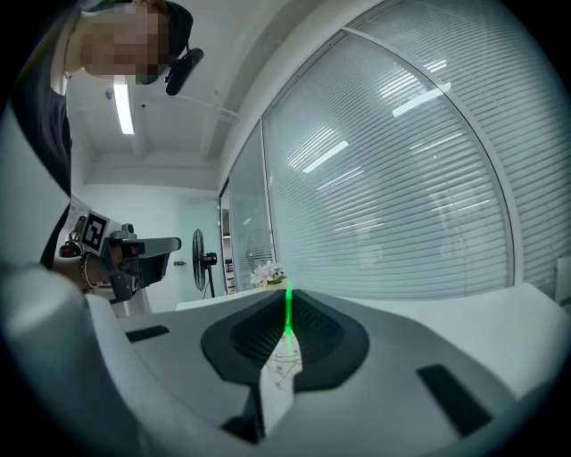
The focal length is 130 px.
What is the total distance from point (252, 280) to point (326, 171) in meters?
0.647

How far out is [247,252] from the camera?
1297 millimetres

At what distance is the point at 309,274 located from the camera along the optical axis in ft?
2.254

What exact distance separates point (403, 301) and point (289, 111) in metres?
1.271

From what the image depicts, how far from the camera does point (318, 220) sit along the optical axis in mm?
645

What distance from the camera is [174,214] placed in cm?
205.9

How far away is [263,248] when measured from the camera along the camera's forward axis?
1034 millimetres

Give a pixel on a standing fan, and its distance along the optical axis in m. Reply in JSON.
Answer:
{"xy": [198, 260], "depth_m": 1.378}

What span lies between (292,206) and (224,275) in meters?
2.183

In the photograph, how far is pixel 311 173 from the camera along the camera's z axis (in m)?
0.673

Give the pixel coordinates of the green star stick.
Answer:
(288, 312)

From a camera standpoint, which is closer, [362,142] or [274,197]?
[362,142]

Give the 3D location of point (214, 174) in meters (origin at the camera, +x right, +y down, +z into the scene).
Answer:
(-1.653, -1.187, 2.719)

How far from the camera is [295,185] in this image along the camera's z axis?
0.768 metres

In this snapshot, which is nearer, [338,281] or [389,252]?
[389,252]

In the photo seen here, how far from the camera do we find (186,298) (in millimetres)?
1804

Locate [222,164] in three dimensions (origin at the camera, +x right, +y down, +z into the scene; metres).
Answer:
(-1.312, -1.256, 2.423)

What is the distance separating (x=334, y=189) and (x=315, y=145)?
28.1 centimetres

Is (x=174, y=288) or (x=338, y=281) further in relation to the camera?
(x=174, y=288)
